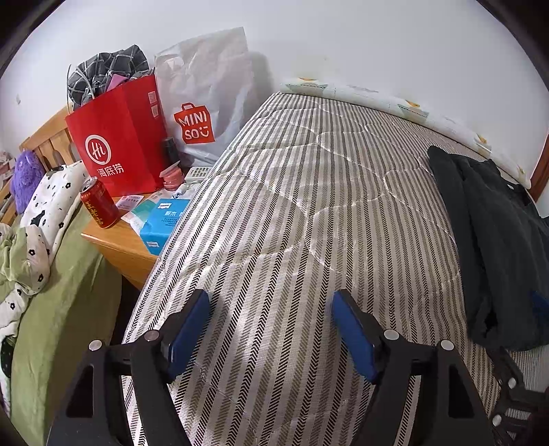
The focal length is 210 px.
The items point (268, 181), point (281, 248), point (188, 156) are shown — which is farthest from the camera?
point (188, 156)

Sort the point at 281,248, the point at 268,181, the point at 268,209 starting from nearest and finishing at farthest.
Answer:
the point at 281,248 → the point at 268,209 → the point at 268,181

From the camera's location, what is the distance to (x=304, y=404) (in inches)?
3.16

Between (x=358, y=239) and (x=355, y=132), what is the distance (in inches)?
8.22

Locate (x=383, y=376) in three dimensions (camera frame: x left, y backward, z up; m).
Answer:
(-0.038, -0.052, -0.047)

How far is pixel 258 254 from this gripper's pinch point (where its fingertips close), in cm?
2.5

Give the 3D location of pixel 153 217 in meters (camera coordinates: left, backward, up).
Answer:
(0.195, -0.318, 0.030)

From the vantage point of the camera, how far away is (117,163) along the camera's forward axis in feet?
1.211

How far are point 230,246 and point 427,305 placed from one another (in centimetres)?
14.6

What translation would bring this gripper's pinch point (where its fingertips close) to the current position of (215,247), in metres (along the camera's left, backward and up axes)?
(0.037, -0.010, 0.026)

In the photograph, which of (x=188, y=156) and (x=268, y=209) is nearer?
(x=268, y=209)

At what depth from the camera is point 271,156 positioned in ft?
0.712

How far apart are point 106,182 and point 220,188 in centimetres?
44.0

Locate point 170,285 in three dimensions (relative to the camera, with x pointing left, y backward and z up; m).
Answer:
(0.064, -0.122, -0.032)

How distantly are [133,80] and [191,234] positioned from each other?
393 millimetres

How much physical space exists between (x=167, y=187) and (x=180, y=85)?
0.760 feet

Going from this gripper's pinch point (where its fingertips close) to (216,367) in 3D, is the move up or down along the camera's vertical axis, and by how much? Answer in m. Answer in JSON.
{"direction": "down", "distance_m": 0.034}

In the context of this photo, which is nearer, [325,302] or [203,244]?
[325,302]

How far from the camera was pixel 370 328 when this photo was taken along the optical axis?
0.077m

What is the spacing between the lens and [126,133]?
1.064 ft

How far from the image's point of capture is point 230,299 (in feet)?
0.388

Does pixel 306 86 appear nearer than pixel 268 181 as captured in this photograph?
No

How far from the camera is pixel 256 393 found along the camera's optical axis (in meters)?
0.085

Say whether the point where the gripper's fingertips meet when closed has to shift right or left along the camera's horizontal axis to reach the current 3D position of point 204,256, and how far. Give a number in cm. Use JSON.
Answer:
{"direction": "left", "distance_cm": 4.3}

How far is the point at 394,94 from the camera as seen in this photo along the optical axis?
13.64 inches

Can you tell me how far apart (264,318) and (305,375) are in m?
0.040

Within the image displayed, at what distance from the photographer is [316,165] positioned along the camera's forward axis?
0.206 meters
